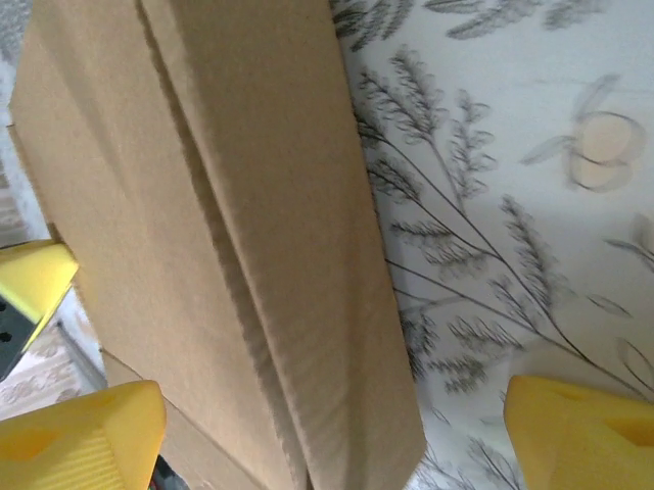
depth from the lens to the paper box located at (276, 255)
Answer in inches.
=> From the viewpoint of this photo, the paper box located at (276, 255) is 3.1 inches away.
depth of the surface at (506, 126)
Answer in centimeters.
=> Seen from the camera, the surface at (506, 126) lies at a depth of 7.8 centimeters.
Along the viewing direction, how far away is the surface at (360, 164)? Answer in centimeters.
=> The estimated depth of the surface at (360, 164) from the camera is 9.5 centimeters.
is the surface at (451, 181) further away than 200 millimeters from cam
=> no
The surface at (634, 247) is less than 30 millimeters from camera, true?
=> no
